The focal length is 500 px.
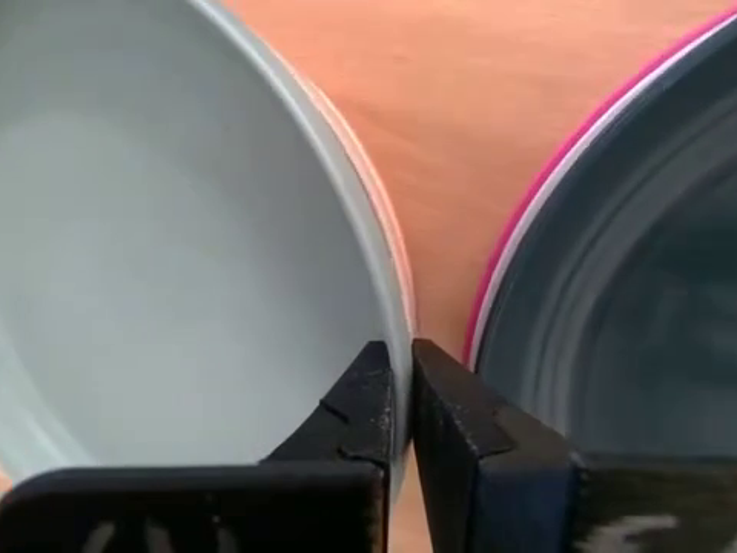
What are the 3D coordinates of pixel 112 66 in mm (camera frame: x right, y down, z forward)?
(-63, -52, 121)

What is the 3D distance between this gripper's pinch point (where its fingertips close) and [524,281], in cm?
3.6

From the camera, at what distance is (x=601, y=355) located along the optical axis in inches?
5.36

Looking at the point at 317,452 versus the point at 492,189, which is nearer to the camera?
the point at 317,452

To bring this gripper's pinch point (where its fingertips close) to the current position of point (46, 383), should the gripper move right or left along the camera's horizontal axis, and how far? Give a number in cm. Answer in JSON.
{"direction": "left", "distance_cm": 11.7}

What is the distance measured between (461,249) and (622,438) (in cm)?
7.0

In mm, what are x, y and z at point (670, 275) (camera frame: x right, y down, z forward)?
(74, 0, 124)

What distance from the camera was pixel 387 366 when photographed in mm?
90

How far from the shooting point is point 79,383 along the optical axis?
0.161 metres

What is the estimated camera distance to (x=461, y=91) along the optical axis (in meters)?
0.139

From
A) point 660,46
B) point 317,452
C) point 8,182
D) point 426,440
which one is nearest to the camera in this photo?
point 317,452

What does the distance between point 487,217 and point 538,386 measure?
0.049 m

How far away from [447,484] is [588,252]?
7.1 centimetres

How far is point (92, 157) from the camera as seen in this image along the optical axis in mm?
135

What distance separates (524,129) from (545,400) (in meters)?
0.074

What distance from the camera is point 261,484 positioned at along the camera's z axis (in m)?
0.034

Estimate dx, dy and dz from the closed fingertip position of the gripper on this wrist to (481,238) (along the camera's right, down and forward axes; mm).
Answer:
(26, -30, 39)

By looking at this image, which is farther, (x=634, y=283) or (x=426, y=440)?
(x=634, y=283)

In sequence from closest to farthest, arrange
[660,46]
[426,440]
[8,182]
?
[426,440] < [660,46] < [8,182]

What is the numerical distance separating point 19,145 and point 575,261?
0.514ft

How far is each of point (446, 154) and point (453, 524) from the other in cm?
10.2

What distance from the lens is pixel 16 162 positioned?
0.472ft

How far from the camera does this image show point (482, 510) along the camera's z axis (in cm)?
6.1

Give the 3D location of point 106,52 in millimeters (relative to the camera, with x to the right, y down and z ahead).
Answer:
(-64, -55, 119)

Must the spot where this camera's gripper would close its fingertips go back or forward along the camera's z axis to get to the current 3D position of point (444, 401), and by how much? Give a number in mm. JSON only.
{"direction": "back", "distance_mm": 33}

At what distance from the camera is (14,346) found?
0.541 feet

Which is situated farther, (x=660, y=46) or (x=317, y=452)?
(x=660, y=46)
